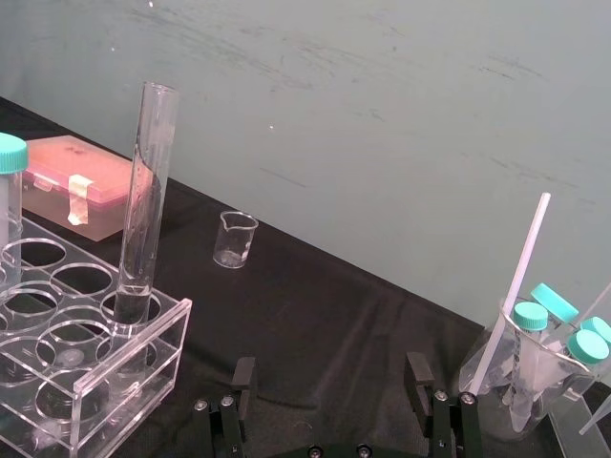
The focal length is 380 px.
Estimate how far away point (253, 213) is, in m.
0.851
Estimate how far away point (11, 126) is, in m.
0.513
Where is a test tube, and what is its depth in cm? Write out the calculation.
Position in the image: (159, 99)
Endpoints: (128, 201), (163, 206)
Apparent span = sqrt((163 - 128)^2 + (206 - 201)^2) = 35 px
Physical span ≈ 1.8 cm
Depth = focal length * physical span / apparent span = 380 * 1.8 / 35 = 19.5 cm
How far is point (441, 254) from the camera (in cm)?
73.6
